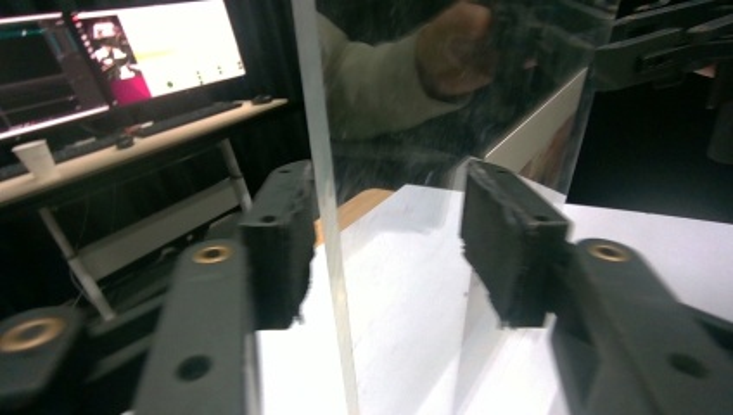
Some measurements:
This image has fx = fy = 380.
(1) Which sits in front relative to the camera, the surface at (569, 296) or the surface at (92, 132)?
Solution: the surface at (569, 296)
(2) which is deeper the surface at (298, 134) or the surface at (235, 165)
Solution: the surface at (298, 134)
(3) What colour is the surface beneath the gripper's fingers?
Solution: The surface beneath the gripper's fingers is white.
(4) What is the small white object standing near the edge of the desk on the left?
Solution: It is a white cup.
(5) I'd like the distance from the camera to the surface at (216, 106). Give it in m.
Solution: around 1.6 m
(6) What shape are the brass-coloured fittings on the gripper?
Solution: The brass-coloured fittings are round rings.
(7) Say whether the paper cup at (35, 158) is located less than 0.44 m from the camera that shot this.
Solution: no
